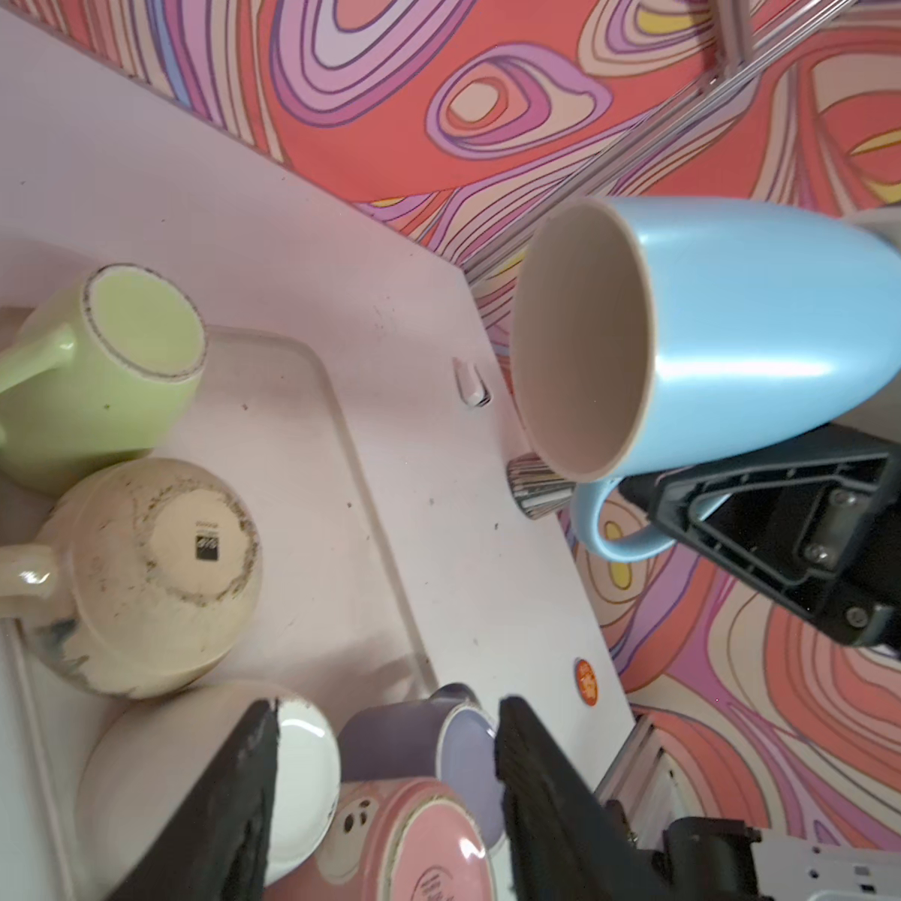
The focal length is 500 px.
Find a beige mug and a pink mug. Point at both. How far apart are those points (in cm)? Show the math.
Beige mug: pixel (131, 589), depth ~ 19.6 cm
Pink mug: pixel (401, 849), depth ~ 20.3 cm
Gap in the image plane ~ 14.5 cm
Depth gap = 20.3 - 19.6 = 0.7 cm
Total distance = sqrt(gap in the image plane**2 + depth gap**2) = sqrt(14.5**2 + 0.7**2) = 14.5 cm
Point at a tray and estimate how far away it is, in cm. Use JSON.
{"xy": [331, 640], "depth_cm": 36.4}
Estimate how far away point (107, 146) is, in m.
0.391
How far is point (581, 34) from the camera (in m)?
0.597
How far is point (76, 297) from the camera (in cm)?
20.6
